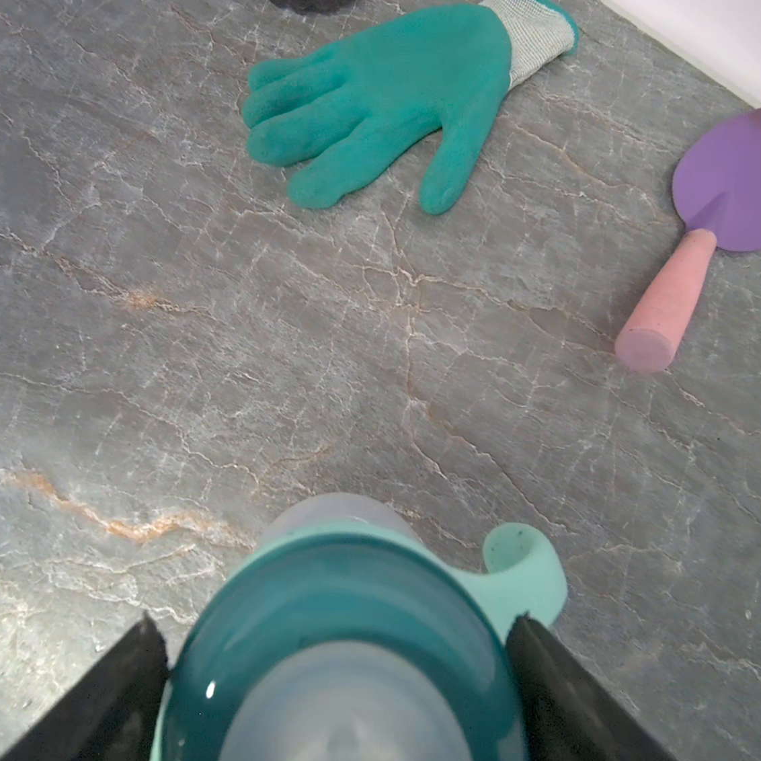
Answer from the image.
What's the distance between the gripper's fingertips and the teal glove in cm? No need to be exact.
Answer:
27 cm
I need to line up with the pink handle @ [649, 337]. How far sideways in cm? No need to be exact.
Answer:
15 cm right
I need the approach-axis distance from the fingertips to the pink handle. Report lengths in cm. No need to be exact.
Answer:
14 cm
